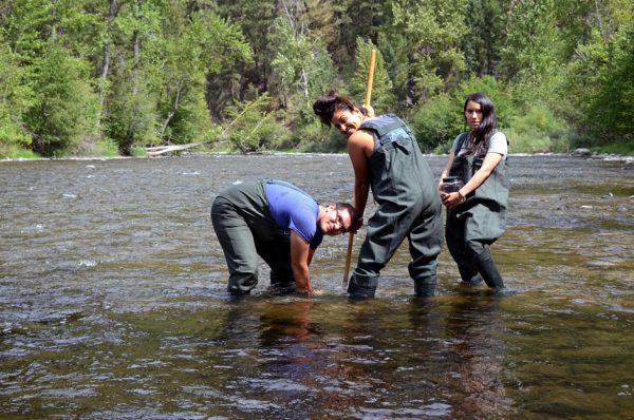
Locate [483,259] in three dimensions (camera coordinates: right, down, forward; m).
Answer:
(1.33, 0.39, 6.08)

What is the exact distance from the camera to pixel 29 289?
6.34 meters

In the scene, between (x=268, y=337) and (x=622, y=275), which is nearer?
(x=268, y=337)

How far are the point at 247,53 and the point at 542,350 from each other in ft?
173

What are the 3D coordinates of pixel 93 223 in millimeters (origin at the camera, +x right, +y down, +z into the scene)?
(-3331, 197, 11305)

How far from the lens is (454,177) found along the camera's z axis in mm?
6348

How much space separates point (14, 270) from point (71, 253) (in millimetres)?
1126

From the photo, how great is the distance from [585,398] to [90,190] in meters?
15.4

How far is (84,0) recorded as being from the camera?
4381 centimetres

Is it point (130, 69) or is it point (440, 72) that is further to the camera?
point (440, 72)

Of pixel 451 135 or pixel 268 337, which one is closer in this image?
pixel 268 337

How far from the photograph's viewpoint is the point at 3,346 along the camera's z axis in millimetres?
4480

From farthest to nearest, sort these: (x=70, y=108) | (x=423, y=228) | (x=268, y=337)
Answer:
(x=70, y=108) > (x=423, y=228) > (x=268, y=337)

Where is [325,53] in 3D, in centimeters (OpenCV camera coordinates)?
(89, -1557, 7525)

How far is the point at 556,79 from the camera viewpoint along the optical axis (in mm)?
54656

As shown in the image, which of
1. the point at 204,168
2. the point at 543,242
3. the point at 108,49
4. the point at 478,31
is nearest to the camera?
the point at 543,242

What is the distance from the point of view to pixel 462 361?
4.12 meters

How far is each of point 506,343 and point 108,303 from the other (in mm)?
3013

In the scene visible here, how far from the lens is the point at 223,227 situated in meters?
6.14

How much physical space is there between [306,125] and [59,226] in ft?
186

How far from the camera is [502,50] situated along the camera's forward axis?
6247 centimetres

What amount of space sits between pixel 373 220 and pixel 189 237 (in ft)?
15.2

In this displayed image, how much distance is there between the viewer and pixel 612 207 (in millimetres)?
12852
